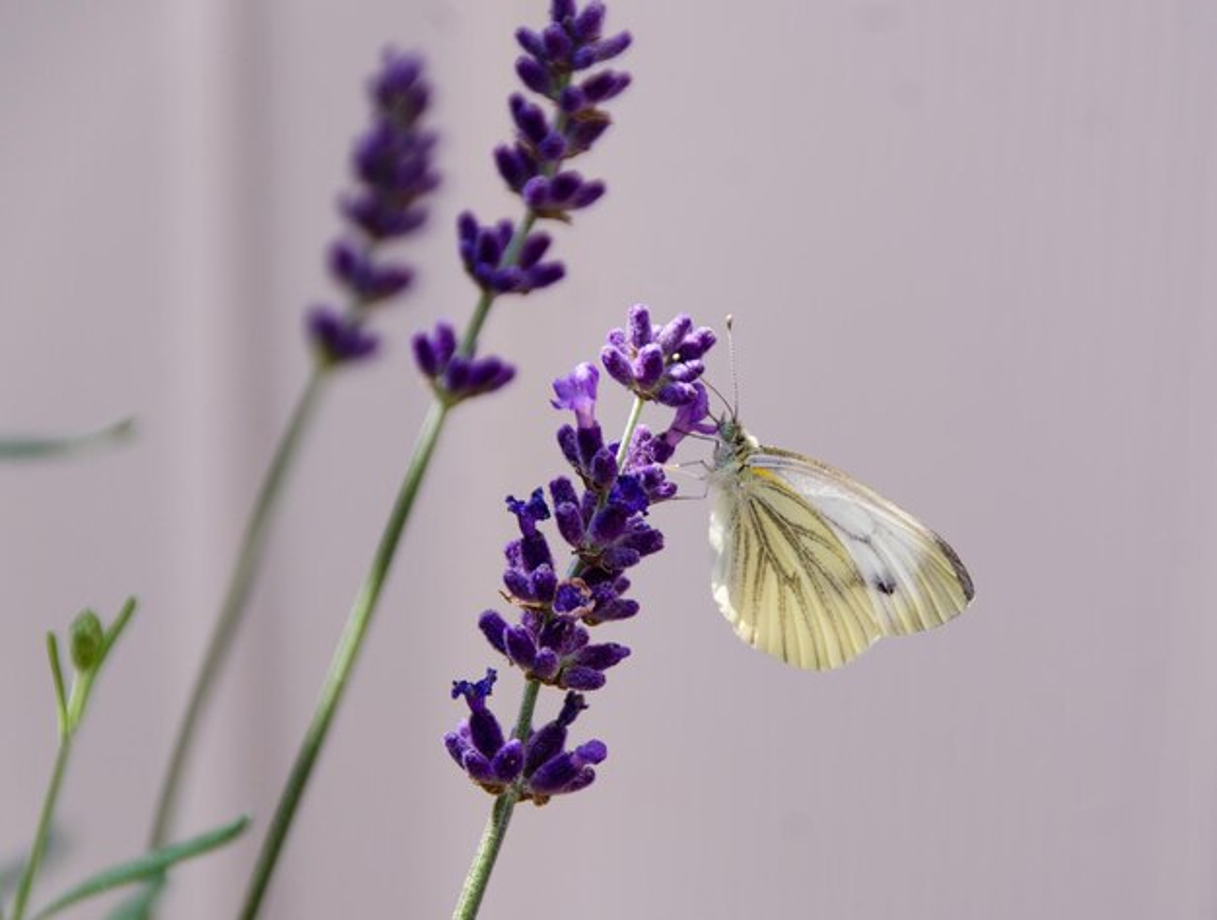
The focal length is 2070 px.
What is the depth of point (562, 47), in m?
0.217
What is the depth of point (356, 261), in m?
0.230
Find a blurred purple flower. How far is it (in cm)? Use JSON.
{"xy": [378, 211], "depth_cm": 23.3}
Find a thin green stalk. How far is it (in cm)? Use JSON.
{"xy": [234, 603], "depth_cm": 22.9}
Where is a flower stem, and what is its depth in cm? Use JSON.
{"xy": [362, 607], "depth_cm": 20.4}
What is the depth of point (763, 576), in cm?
30.9
